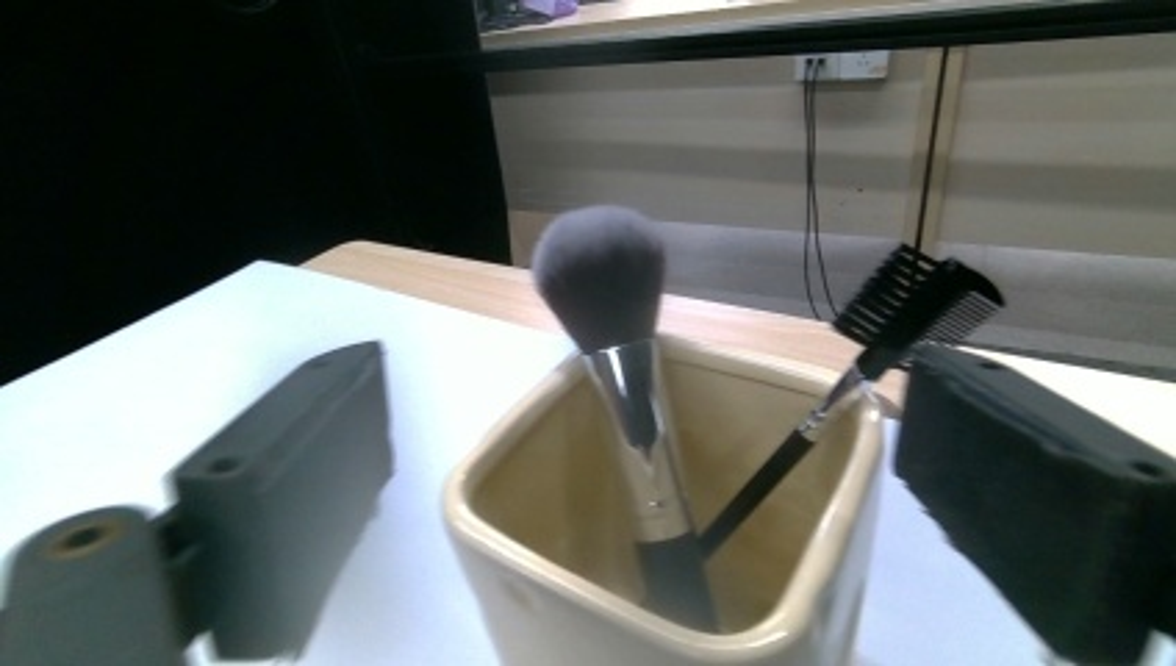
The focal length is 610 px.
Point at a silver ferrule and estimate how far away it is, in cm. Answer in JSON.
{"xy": [622, 367], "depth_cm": 15.8}
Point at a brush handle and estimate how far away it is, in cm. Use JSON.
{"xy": [672, 559], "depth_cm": 15.0}
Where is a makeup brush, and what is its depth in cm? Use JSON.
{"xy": [597, 265], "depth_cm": 15.2}
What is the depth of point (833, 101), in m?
1.227
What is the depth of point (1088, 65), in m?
1.007
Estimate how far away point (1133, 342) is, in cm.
122.1
